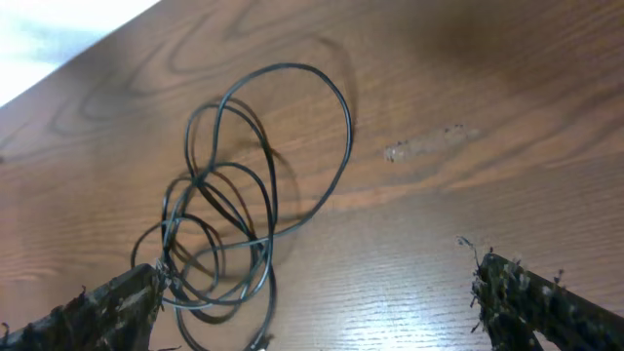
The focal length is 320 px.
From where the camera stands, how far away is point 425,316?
276 millimetres

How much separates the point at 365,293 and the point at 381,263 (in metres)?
0.034

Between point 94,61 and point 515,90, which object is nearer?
point 515,90

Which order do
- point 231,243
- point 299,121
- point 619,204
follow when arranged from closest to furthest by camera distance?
point 619,204
point 299,121
point 231,243

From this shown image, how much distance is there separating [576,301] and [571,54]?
0.861 ft

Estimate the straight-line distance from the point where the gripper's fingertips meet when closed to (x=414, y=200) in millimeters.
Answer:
214

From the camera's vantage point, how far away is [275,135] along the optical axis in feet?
1.156

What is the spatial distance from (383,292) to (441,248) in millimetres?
67

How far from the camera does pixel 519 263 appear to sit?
249 mm

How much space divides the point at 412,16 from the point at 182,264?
0.383 metres

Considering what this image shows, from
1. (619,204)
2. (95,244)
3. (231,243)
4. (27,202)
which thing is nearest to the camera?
(619,204)

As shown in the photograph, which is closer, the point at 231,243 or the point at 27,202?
the point at 231,243

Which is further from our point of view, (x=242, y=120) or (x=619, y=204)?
(x=242, y=120)

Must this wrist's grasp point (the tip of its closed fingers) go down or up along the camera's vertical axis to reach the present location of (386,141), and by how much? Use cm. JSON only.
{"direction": "up", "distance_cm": 6.5}

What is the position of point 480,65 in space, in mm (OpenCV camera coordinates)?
(147, -93, 270)

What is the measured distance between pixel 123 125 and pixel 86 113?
0.097m

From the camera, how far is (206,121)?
0.397m

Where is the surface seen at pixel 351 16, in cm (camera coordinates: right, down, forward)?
(4.3, -16.2, 32.3)

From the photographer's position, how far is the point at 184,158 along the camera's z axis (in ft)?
1.340

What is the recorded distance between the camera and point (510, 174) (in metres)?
0.255

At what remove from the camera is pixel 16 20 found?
0.440 m

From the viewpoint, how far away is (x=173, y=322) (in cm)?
40.0

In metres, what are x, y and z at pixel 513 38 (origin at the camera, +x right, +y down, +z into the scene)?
(0.170, -0.113, 0.260)

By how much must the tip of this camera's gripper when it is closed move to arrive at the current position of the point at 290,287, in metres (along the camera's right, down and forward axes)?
(-0.020, 0.084, 0.238)

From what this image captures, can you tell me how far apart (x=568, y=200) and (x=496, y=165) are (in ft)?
0.181

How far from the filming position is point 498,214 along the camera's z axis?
0.257 meters

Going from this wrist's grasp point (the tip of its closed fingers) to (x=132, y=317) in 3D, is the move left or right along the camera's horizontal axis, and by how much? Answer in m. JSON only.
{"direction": "left", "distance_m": 0.047}
